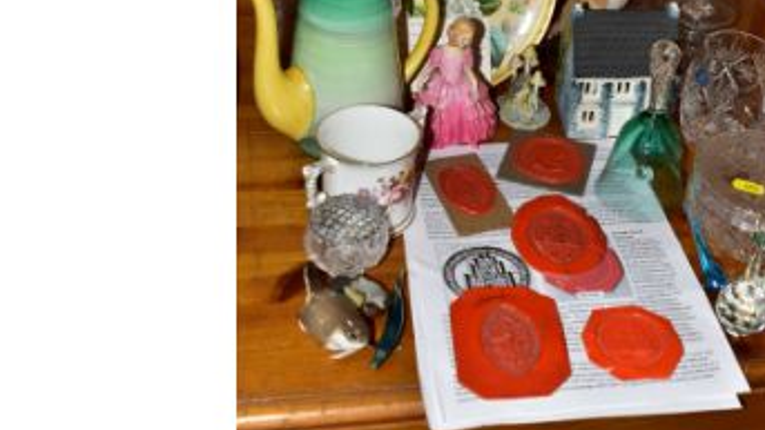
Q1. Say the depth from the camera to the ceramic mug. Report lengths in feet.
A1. approx. 4 feet

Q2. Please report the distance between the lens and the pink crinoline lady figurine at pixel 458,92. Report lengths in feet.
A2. approx. 5 feet

